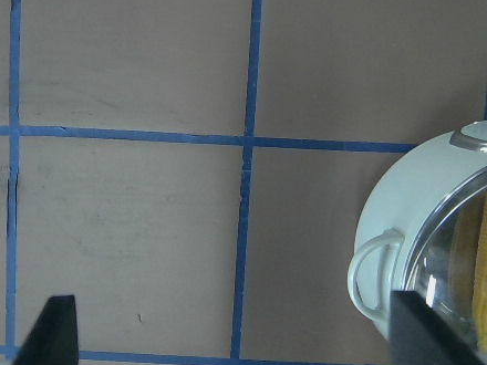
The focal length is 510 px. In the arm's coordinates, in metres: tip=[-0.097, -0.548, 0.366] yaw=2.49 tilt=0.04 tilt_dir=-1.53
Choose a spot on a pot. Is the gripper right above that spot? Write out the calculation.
Pot: pixel (408, 207)
Spot straight below the gripper: (210, 149)
Gap right in the image ≈ 0.162 m
Gap up in the image ≈ -0.034 m
Image right, in the arm's axes = (cos(yaw), sin(yaw)) = (cos(2.49), sin(2.49)) = (-0.795, 0.606)
Image up, in the arm's axes = (-sin(yaw), cos(yaw)) = (-0.606, -0.795)
Move = gap right × image right + gap up × image up = 0.162 × (-0.795, 0.606) + (-0.034) × (-0.606, -0.795) = (-0.108, 0.125) m
Target = tip + move = (-0.097, -0.548) + (-0.108, 0.125) = (-0.205, -0.423) m
Distance to move = √((-0.108)² + 0.125²) = 0.165 m
Lined up (within 0.02 m)? 0.165 ≥ 0.02, so no
